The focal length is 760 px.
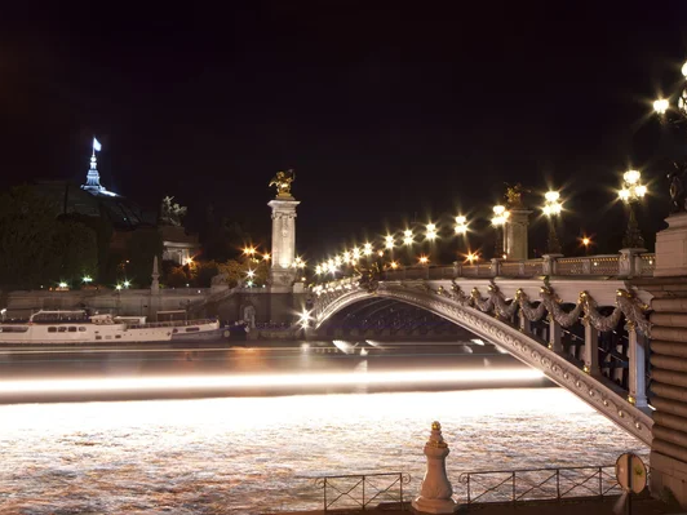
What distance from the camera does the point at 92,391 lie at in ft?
122

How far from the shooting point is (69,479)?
69.3 feet

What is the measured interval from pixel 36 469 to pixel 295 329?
47730 mm

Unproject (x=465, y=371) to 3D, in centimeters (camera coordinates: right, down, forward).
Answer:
(743, 692, 4629)

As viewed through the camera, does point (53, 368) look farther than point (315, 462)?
Yes

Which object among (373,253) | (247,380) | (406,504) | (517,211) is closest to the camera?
(406,504)

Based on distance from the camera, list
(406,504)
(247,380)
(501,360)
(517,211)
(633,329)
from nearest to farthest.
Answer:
1. (406,504)
2. (633,329)
3. (517,211)
4. (247,380)
5. (501,360)

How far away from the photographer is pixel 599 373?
20973mm

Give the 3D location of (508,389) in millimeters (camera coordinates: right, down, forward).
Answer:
(8503, 6806, 39307)

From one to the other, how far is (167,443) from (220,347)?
109ft

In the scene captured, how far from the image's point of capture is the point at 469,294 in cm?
3078

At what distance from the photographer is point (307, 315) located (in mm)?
72835

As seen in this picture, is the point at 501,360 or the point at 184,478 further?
the point at 501,360

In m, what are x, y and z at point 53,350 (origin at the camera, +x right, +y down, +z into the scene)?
(-21.91, 7.03, 57.02)

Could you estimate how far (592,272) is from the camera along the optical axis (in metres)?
20.8

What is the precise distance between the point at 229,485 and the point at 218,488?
349 mm

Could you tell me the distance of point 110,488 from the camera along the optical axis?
20.3 metres

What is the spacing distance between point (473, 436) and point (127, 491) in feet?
41.5

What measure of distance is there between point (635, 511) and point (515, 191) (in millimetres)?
20011

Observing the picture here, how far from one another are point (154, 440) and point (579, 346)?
1525cm

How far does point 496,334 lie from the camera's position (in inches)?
1091

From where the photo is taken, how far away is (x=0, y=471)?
865 inches
